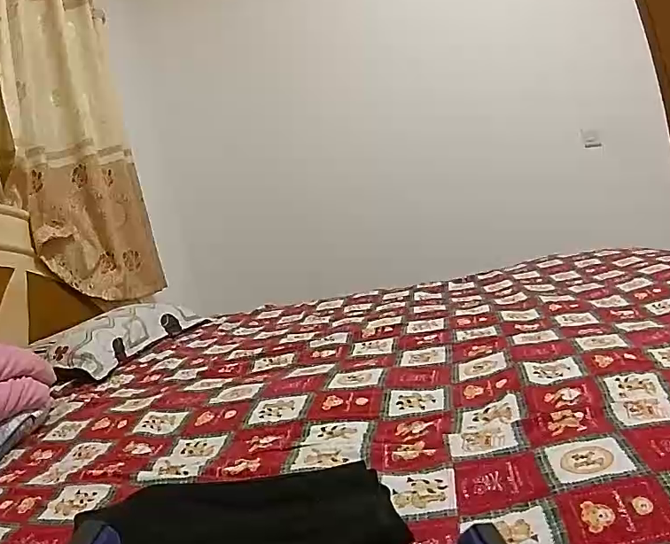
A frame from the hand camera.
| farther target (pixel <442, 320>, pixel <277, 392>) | pixel <442, 320> |
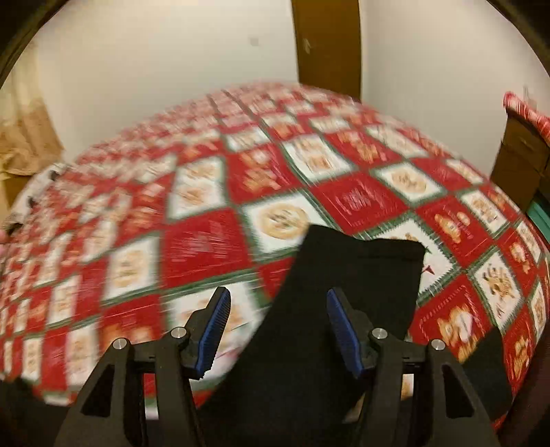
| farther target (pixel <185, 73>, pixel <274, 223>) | pixel <185, 73> |
